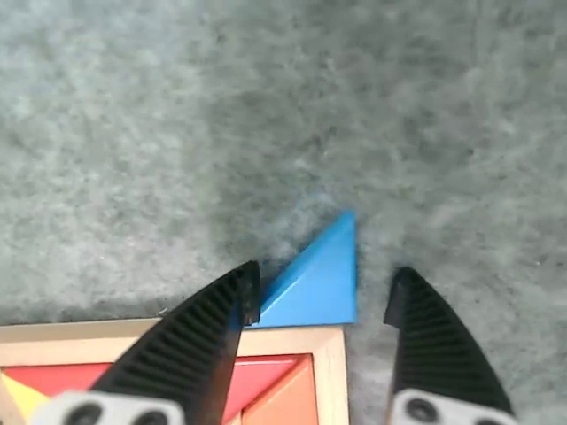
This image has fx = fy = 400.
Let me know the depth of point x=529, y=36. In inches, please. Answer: 3.7
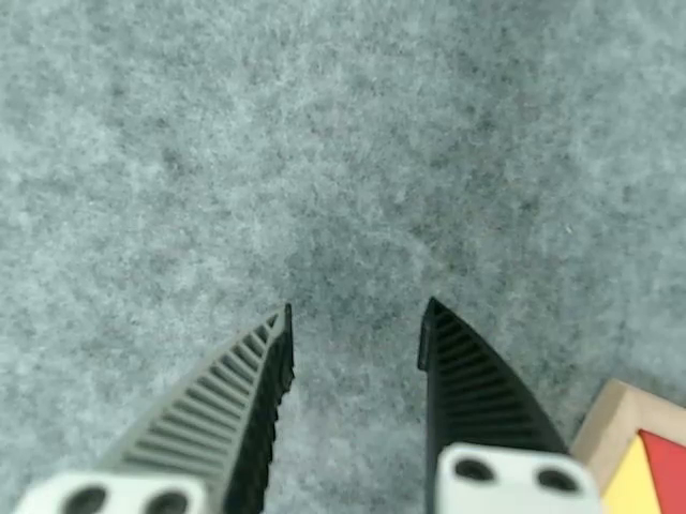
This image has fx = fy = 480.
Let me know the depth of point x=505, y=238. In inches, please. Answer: 5.4
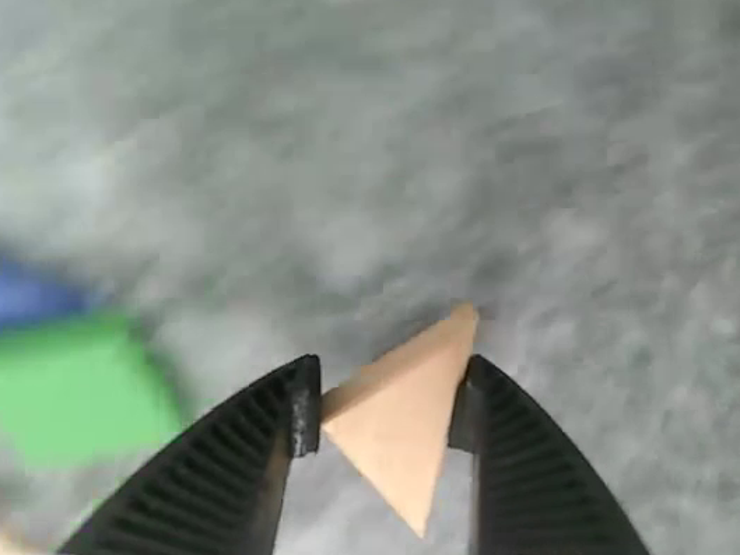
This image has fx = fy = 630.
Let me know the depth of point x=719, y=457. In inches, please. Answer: 5.5
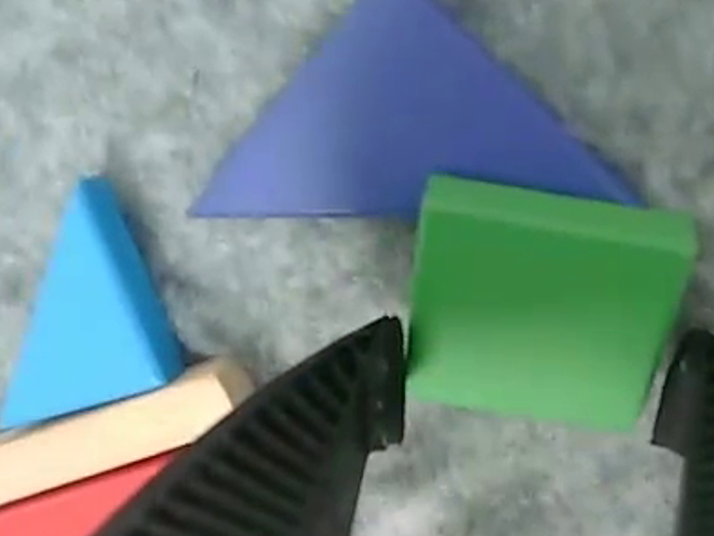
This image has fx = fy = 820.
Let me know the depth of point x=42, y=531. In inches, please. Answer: 6.0
